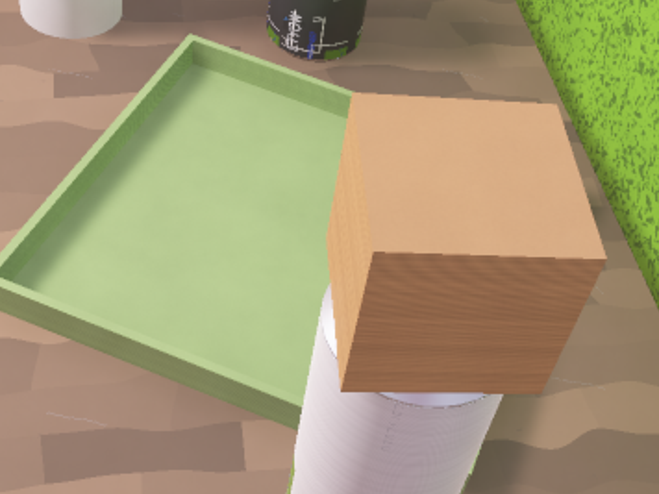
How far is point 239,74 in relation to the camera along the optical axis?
773 millimetres

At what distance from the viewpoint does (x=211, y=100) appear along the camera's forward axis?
2.482 ft

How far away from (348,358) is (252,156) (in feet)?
1.63

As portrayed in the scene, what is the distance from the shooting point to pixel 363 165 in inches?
8.97

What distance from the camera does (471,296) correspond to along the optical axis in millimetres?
224

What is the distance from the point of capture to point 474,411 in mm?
261

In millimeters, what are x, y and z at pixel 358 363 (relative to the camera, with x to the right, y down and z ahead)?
(7, 27, 239)

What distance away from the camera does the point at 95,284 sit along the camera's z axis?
24.78 inches

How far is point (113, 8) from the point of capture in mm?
794

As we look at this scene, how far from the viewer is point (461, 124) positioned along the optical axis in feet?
0.79

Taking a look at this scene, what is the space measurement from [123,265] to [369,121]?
0.43 m

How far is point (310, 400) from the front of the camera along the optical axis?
0.942 ft

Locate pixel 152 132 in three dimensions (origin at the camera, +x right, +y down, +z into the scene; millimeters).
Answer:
(-122, -79, 726)

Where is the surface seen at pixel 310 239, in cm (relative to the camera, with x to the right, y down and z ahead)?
(-1.3, -0.5, 67.6)
